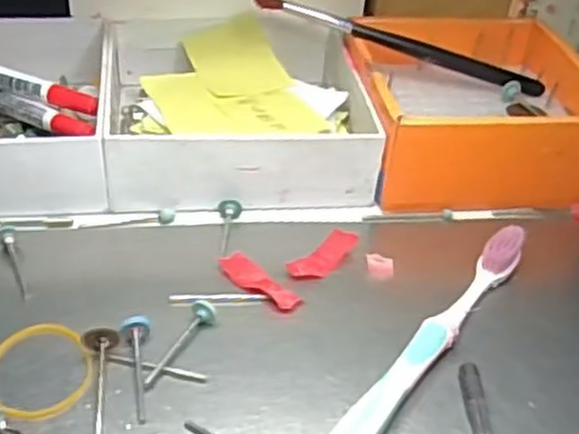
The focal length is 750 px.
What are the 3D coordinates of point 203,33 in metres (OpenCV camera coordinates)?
(-0.051, -0.106, 0.448)

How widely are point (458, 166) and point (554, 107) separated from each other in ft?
0.293

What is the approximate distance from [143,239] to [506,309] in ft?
0.543

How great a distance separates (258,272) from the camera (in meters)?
0.324

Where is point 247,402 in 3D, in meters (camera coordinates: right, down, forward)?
(-0.015, 0.068, 0.269)

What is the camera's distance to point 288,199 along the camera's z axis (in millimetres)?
367

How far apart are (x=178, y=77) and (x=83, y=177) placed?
0.099 meters

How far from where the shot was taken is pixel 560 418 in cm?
27.1

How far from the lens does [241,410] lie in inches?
10.49

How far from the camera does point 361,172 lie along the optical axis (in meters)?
0.365

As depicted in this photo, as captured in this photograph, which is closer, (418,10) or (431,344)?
(431,344)

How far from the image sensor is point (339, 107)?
0.405 meters

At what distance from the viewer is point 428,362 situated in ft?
0.902

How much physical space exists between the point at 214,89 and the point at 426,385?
209mm

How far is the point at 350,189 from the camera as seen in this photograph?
0.372 m

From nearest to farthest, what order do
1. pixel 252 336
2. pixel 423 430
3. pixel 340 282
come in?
pixel 423 430 < pixel 252 336 < pixel 340 282

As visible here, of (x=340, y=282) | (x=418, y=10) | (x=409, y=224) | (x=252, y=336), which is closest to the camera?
(x=252, y=336)

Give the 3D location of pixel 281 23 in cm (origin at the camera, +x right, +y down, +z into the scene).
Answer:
(-0.5, -11.6, 46.4)

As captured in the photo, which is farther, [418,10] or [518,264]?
[418,10]

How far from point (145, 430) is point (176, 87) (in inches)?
8.43

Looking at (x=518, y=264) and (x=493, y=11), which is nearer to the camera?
(x=518, y=264)

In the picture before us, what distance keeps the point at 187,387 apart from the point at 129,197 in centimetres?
11.6

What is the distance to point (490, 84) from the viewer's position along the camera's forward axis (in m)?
0.423
